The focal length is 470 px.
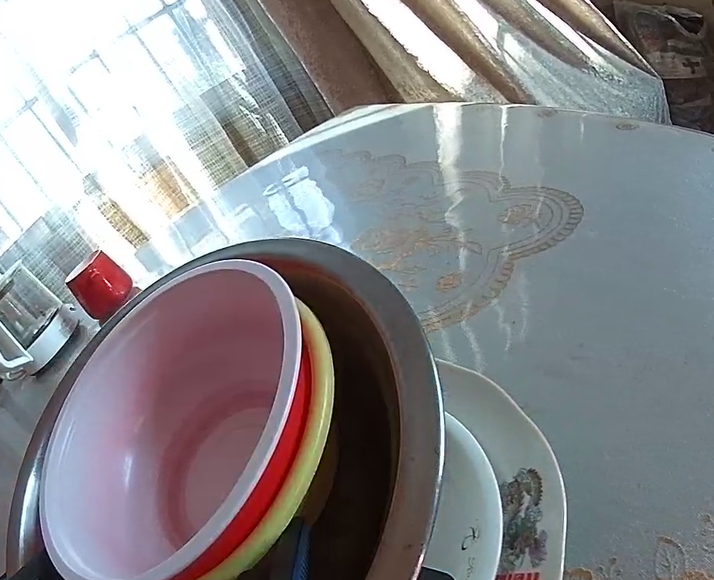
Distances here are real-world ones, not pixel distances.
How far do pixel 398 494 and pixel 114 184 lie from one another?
1.154 m

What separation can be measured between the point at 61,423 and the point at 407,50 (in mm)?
1000

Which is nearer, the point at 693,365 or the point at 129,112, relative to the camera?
the point at 693,365

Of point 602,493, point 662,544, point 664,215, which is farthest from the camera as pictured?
point 664,215

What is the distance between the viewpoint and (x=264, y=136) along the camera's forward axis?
1.116 metres

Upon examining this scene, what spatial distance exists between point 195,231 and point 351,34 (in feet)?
2.064

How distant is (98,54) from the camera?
900 mm

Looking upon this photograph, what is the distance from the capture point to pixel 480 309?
0.993 feet

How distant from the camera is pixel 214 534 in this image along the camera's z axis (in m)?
0.082

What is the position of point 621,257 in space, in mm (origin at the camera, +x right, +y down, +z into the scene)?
(184, -32, 289)

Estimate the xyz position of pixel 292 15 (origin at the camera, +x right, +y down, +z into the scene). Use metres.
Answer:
(-0.138, -0.659, 0.947)

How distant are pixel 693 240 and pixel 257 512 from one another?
1.103ft

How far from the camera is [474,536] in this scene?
5.27 inches

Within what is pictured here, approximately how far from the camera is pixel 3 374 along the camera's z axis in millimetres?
529

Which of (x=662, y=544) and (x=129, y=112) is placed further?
(x=129, y=112)

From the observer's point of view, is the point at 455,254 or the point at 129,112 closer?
the point at 455,254

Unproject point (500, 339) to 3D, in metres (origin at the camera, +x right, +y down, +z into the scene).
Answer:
(0.088, 0.028, 0.273)

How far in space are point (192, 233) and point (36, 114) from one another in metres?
0.666

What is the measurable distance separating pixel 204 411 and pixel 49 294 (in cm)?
65.3

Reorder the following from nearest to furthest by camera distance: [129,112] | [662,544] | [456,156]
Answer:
[662,544] → [456,156] → [129,112]

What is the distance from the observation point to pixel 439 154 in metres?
0.547

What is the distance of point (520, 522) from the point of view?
13.8 cm

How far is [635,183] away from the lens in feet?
1.169
